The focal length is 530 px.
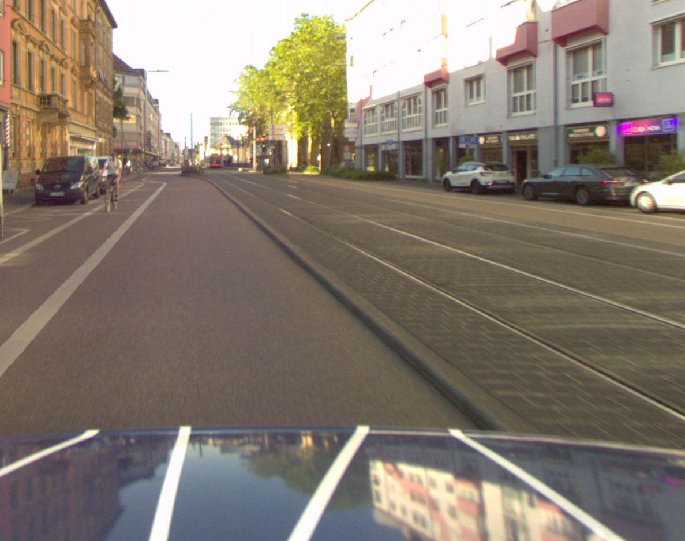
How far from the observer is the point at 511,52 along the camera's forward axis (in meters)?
27.9

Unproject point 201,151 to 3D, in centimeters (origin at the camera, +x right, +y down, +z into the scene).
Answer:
(-1536, -1261, 5497)

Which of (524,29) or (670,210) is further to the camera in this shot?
(524,29)

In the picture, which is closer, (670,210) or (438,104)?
(670,210)

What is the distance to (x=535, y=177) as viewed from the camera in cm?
3357

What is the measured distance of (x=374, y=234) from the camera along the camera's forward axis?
14630 mm

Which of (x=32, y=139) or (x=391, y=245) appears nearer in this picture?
(x=391, y=245)

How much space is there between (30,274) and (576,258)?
10357 millimetres

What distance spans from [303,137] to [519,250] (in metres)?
51.2

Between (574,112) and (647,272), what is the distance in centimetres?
1697

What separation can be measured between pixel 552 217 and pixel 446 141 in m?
13.1

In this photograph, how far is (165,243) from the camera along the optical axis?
33.2 feet

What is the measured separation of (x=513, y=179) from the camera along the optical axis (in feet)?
99.4

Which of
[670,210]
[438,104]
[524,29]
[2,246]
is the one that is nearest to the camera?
[2,246]

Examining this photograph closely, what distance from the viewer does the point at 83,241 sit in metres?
10.2

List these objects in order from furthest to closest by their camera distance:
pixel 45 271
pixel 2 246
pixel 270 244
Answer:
pixel 270 244
pixel 2 246
pixel 45 271

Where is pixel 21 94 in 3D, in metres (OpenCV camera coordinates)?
(-15.38, -8.18, 21.54)

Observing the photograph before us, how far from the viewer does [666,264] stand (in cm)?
1276

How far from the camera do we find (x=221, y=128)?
51941 millimetres

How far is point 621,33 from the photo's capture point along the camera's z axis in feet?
73.9

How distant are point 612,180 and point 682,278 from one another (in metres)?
14.0

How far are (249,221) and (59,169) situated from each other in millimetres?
8496

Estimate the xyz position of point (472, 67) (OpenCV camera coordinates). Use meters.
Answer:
(7.22, -11.87, 32.49)
